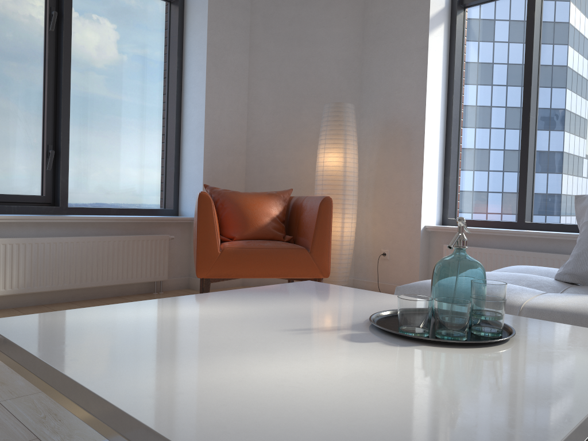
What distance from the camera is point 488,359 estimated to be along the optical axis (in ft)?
3.15

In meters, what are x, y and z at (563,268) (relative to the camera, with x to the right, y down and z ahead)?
(1.20, 0.21, 2.27)

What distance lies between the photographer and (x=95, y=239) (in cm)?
358

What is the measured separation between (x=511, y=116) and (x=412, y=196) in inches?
39.1

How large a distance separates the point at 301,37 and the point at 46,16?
201 cm

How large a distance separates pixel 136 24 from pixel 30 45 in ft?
2.92

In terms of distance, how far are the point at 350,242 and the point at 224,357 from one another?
318 centimetres

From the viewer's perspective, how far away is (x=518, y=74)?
3.99 meters

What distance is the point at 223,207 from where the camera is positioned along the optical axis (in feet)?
11.7

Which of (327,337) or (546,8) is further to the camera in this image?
(546,8)

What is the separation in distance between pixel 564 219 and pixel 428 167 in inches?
41.8

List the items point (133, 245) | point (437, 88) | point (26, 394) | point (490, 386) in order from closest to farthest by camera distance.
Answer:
point (490, 386) < point (26, 394) < point (133, 245) < point (437, 88)

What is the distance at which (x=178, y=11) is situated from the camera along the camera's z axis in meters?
4.32

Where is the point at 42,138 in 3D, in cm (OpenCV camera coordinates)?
(-183, -59, 369)

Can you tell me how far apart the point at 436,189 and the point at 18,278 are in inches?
124

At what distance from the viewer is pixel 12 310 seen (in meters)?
3.21

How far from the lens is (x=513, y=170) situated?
158 inches

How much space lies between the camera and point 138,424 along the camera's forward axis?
2.11 ft

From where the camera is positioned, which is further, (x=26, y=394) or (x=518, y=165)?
(x=518, y=165)

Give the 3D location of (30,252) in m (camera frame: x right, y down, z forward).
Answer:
(-1.70, 0.20, 3.27)

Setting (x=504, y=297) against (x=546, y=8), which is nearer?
(x=504, y=297)

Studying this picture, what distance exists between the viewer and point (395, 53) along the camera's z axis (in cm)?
423

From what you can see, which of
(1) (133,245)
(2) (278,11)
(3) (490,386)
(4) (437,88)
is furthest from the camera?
(2) (278,11)
